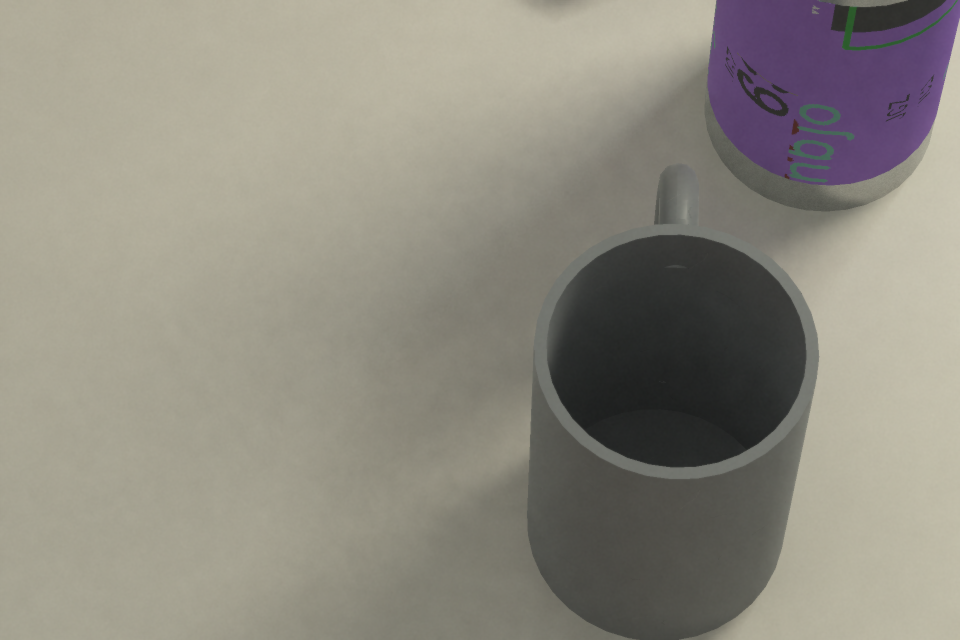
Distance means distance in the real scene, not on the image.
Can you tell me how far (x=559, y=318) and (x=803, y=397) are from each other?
0.064 metres

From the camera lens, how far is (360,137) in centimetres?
97.6

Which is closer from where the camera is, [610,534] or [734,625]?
[610,534]

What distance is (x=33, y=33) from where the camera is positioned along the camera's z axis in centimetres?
99.1

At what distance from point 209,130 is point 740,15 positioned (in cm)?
16.3

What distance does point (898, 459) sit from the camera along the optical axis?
0.932 meters

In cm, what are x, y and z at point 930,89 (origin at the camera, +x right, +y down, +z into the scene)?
(12.0, -6.1, 92.9)

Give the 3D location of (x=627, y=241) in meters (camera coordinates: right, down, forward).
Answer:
(0.036, -0.019, 0.845)

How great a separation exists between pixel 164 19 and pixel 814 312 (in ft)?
0.669

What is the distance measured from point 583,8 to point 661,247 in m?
0.161

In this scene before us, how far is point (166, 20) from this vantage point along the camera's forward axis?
3.259 ft

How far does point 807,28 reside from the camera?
2.904 ft

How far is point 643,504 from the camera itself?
832mm

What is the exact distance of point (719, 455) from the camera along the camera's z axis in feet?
3.045

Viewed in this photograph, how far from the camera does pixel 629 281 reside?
86.5 centimetres

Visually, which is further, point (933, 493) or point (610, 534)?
point (933, 493)
